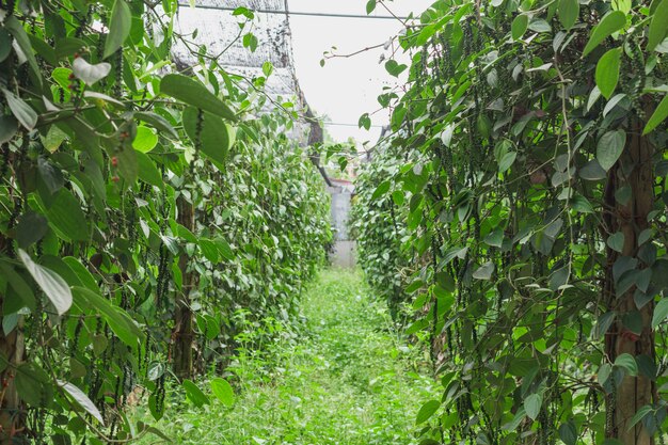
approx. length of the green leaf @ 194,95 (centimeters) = 14.0
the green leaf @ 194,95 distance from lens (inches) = 70.9
